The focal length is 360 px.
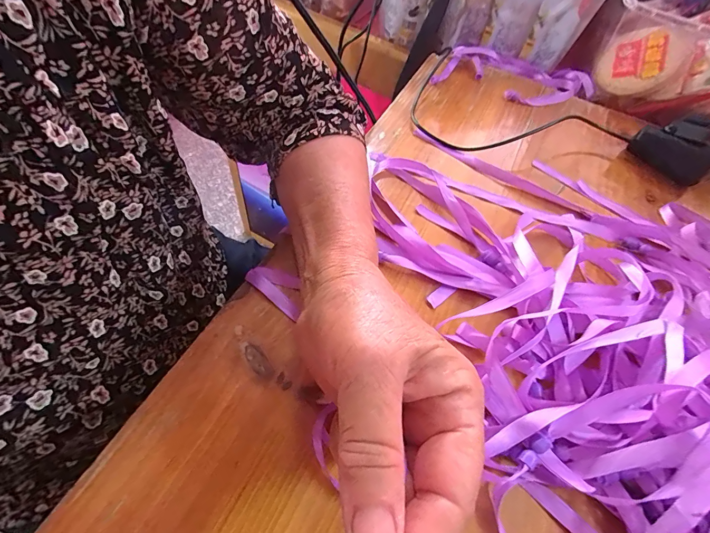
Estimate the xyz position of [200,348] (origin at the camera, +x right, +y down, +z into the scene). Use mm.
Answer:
(-98, 52, 228)

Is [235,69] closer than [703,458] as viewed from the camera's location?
No

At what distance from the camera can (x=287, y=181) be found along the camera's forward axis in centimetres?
25.7

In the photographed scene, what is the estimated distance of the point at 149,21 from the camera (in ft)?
0.671

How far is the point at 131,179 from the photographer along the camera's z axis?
0.232 meters

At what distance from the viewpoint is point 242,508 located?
0.180 metres

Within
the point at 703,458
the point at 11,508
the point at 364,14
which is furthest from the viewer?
the point at 364,14

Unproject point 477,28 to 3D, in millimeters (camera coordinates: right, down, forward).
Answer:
(163, -317, 479)

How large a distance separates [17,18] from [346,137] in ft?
0.577

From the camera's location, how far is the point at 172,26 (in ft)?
0.684

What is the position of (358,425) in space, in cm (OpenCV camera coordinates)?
(0.1, 5.2, 11.9)

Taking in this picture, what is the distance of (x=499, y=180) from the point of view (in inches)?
13.31

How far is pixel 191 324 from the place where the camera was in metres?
0.334

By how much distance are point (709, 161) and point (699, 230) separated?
0.314 feet

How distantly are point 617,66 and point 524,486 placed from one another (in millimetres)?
497

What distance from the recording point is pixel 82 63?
0.591ft

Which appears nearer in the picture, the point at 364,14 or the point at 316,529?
the point at 316,529

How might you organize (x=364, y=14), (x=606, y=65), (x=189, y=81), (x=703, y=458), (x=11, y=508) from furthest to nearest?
(x=364, y=14), (x=606, y=65), (x=11, y=508), (x=189, y=81), (x=703, y=458)

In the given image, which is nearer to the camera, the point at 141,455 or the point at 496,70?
the point at 141,455

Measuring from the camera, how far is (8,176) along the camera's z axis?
0.570 ft

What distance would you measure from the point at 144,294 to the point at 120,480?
5.47 inches

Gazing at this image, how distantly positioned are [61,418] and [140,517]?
0.121 metres

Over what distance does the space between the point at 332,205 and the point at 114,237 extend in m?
0.149
